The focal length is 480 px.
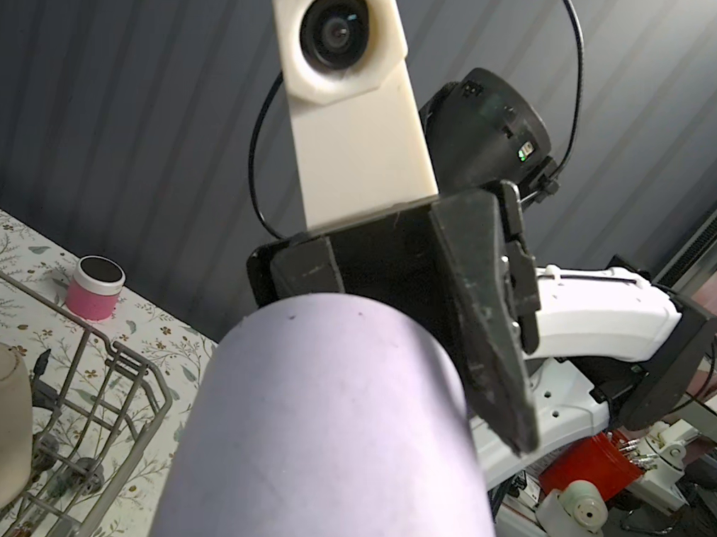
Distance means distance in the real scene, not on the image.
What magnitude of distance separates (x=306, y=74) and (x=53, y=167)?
725mm

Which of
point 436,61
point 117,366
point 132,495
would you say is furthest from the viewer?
point 436,61

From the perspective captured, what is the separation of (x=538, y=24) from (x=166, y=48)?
18.57 inches

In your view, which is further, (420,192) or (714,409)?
(714,409)

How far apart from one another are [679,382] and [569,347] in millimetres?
130

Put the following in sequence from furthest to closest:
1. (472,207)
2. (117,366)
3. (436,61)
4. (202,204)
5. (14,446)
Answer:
(202,204) → (436,61) → (117,366) → (14,446) → (472,207)

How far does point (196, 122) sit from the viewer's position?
665 millimetres

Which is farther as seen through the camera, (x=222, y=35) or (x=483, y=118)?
(x=222, y=35)

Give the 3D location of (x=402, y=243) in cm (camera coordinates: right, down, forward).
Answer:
(1.4, -0.7, 16.4)

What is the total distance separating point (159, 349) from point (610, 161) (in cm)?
64.0

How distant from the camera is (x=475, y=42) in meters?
0.615

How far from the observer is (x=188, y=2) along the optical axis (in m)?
0.620

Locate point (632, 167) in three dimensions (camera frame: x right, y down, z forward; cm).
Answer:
(34.5, -11.8, 65.1)

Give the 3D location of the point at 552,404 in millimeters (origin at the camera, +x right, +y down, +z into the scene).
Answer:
(171, 116, 438)

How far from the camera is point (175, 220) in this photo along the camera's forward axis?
2.340ft

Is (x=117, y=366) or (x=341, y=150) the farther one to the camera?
(x=117, y=366)

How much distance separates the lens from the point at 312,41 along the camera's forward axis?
5.54 inches

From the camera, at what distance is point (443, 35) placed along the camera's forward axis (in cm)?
61.4

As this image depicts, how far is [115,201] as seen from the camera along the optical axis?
71.1 centimetres

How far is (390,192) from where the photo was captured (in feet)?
0.538

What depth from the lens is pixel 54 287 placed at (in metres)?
0.614

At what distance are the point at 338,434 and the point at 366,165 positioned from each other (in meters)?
0.099

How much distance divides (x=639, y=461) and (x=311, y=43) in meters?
0.968
